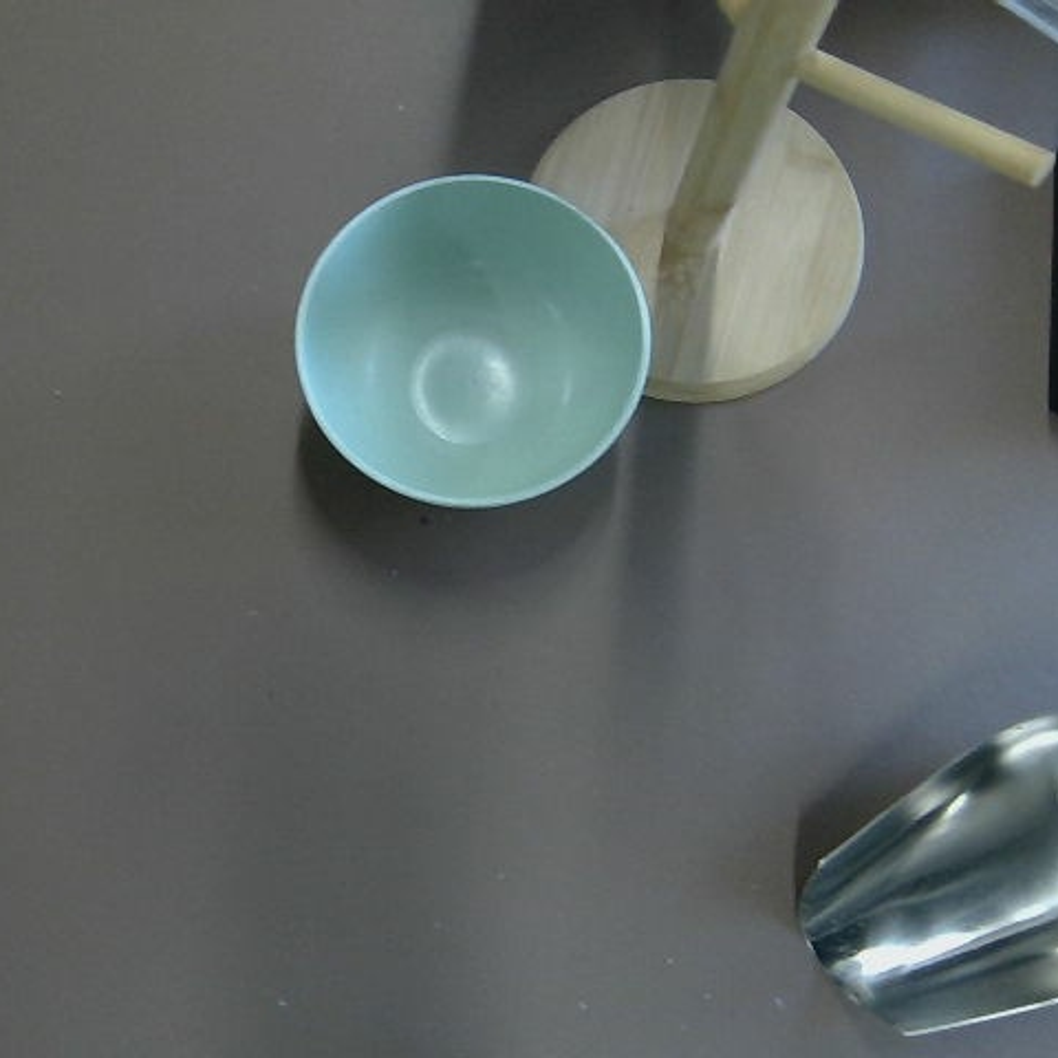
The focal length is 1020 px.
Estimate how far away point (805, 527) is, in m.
0.429
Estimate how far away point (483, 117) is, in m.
0.469
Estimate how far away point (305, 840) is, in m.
0.403
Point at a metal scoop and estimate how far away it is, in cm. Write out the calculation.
Position in the image: (1010, 887)
Edge pixels: (967, 754), (1030, 1009)
Size in pixels = sqrt((1030 - 967)^2 + (1009 - 754)^2) = 263 px
Actual size ≈ 9.2 cm
Distance = focal length * actual size / size in pixels = 1020 * 9.2 / 263 = 35.7 cm
